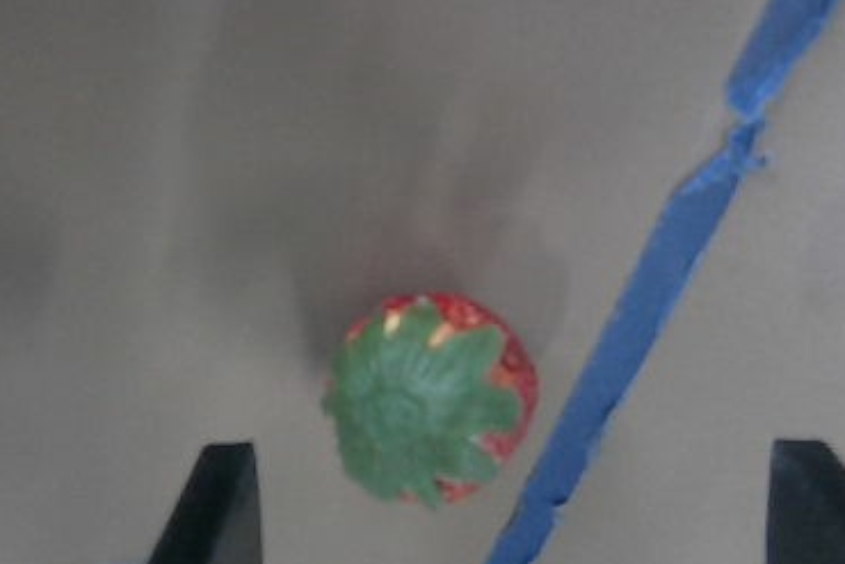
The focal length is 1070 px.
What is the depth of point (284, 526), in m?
0.193
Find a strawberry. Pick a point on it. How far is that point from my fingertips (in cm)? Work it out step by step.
Where the fingertips would meet: pixel (512, 489), depth: about 15.9 cm
Strawberry: pixel (430, 398), depth: about 14.7 cm
Forward = object depth - fingertip depth = 14.7 - 15.9 = -1.2 cm
Right of the fingertips: about -1.2 cm
Down from the fingertips: about -1.6 cm
Straight-line distance = sqrt(forward^2 + right^2 + down^2) = sqrt((-1.2)^2 + (-1.2)^2 + (-1.6)^2) = 2.3 cm
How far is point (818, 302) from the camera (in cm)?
17.6
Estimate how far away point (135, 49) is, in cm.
13.8
